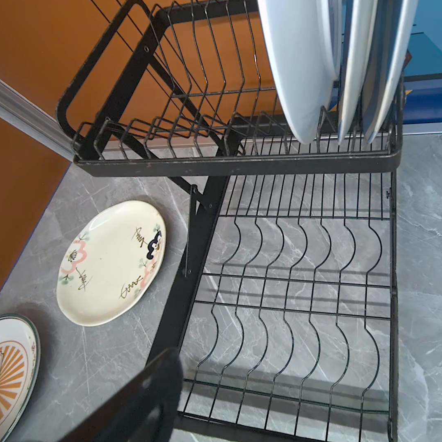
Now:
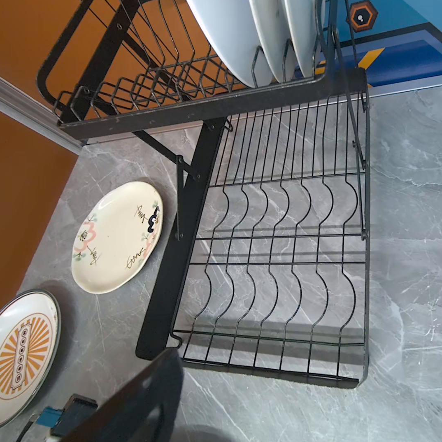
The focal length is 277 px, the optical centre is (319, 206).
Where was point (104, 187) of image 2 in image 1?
[98, 201]
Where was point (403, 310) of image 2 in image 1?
[427, 373]
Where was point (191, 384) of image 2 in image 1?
[190, 441]
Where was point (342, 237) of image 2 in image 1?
[365, 287]
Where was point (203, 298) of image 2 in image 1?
[207, 341]
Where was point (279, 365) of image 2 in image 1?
[293, 429]
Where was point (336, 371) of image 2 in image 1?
[357, 440]
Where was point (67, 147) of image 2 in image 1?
[59, 151]
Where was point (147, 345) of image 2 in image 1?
hidden
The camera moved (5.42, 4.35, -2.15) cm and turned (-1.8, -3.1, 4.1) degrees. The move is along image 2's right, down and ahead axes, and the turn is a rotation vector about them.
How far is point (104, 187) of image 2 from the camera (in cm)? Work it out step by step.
Same point in image 1: (98, 201)
Lens distortion: small
Without the rotation = (98, 201) rotated by (1.8, 3.1, -4.1) degrees = (121, 207)
Shift in y = 207 - 187 = 20 px
Pixels from centre = 207 - 206 = 1 px
Depth = (focal length · move down - pixels from centre · move ahead) / shift = (277 · 4.35 - 1 · (-2.15)) / 20 = (1204.95 - (-2.15)) / 20 = 1207.1 / 20 = 60.4 cm
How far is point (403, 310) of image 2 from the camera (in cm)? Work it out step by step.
Same point in image 1: (427, 373)
Lens distortion: small, but non-square pixels can throw off triangulation
Depth ≈ 34.9 cm
